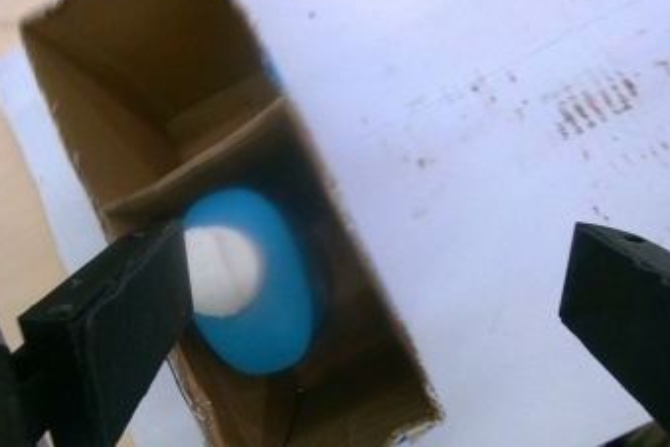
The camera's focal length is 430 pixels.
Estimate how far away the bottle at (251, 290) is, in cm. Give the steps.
Physical span ≈ 8.2 cm
Edge pixels: (240, 187), (260, 374)
Apparent span = √((260 − 240)² + (374 − 187)²) = 188 px
Depth = focal length × physical span ÷ apparent span = 430 × 8.2 ÷ 188 = 18.8 cm
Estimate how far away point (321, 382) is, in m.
0.333
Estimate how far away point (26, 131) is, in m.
0.370
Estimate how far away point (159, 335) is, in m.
0.084
